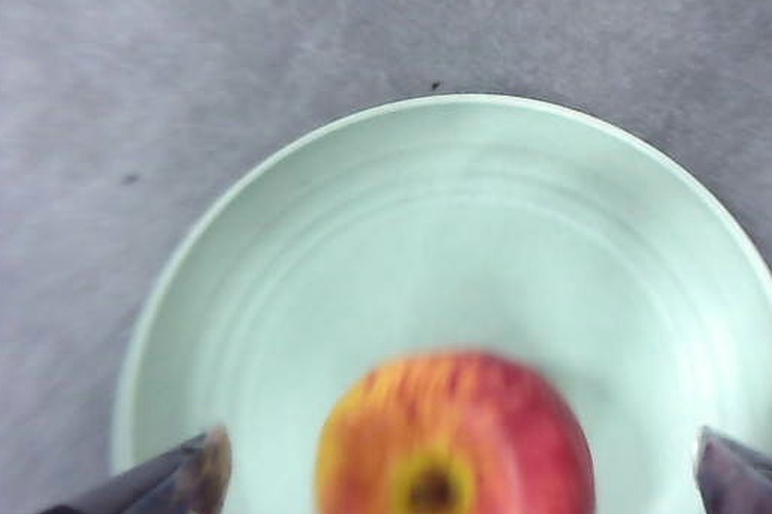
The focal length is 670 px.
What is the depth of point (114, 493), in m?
0.100
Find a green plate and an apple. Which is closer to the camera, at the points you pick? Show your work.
Green plate: at (512, 227), depth ~ 22.9 cm
Apple: at (457, 486), depth ~ 14.8 cm
Comparison: 14.8 < 22.9
Closer to the camera: apple
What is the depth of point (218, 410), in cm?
22.9
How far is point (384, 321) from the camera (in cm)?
23.2
